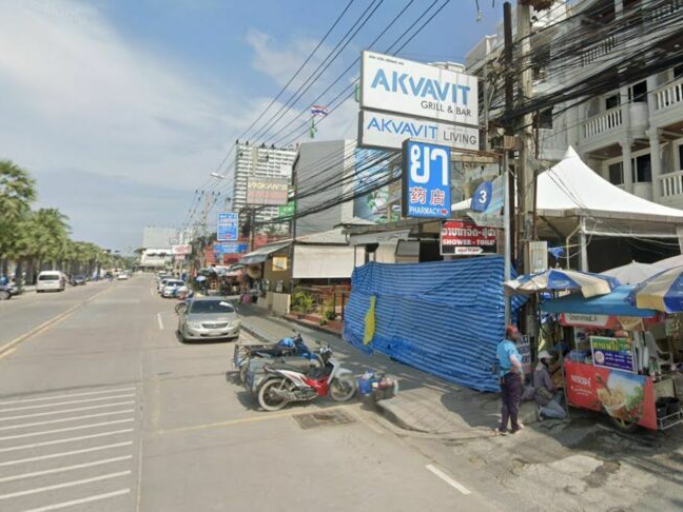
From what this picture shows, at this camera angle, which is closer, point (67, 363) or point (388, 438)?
point (388, 438)

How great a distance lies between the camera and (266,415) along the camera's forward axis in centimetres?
704

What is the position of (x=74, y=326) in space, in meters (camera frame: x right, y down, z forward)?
(-11.42, 3.01, 18.47)

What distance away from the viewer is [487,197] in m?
7.80

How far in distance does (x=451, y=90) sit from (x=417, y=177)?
98.8 inches

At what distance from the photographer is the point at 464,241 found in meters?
8.49

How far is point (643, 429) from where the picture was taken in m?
5.63

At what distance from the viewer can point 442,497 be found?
4236 mm

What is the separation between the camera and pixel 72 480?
470 cm

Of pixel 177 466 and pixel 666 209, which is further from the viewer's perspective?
pixel 666 209

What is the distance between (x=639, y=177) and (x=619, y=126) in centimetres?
234

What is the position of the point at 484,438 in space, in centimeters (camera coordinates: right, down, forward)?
(206, 262, 586)

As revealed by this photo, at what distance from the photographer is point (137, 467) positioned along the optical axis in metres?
5.03

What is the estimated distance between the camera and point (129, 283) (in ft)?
247

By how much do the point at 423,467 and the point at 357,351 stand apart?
7433 mm

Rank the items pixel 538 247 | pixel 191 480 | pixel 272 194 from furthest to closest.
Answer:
1. pixel 272 194
2. pixel 538 247
3. pixel 191 480

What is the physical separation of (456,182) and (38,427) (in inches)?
733

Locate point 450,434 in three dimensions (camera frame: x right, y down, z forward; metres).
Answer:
(1.63, 2.65, 6.08)

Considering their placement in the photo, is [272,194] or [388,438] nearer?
[388,438]

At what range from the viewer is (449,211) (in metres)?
8.38

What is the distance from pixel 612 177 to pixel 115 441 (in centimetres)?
1922

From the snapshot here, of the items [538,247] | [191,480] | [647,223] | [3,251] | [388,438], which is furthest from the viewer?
[3,251]

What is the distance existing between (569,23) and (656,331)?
49.2 feet
